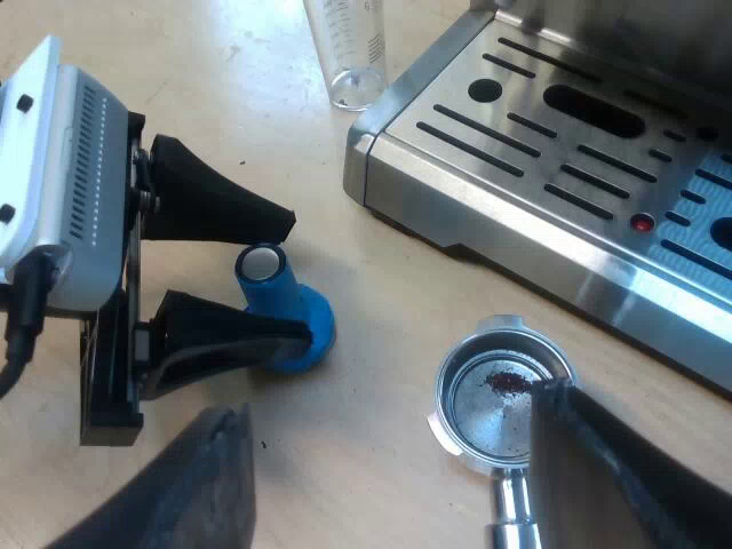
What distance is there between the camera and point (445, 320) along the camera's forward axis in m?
0.377

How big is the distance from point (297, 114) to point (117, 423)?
0.917 feet

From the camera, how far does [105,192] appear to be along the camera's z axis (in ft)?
0.798

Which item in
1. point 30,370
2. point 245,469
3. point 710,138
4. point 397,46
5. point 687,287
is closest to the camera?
point 245,469

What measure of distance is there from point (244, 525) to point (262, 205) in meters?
0.241

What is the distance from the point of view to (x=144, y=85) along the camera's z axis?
504 mm

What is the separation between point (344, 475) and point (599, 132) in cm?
21.7

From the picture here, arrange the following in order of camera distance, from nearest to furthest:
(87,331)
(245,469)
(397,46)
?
(245,469)
(87,331)
(397,46)

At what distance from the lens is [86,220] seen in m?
0.232

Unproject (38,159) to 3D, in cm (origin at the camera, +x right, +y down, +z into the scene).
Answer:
(-10.6, -4.0, 22.1)

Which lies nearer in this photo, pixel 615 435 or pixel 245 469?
pixel 615 435

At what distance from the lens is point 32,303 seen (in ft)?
0.700

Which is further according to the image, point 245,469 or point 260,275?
point 260,275

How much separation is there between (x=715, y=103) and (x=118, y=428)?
325mm

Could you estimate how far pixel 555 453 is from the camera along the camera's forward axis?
0.358 feet

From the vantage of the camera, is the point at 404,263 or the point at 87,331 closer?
the point at 87,331

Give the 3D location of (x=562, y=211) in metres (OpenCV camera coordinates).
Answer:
(0.090, -0.037, 0.339)

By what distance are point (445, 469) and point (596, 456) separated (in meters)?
0.252

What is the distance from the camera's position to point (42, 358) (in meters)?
0.392

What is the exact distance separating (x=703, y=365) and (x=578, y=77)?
0.557 feet

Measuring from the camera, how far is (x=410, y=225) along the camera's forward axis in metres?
0.388

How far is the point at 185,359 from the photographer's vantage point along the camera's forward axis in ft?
0.965

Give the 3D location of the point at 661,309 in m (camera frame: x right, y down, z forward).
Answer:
(0.128, 0.010, 0.315)
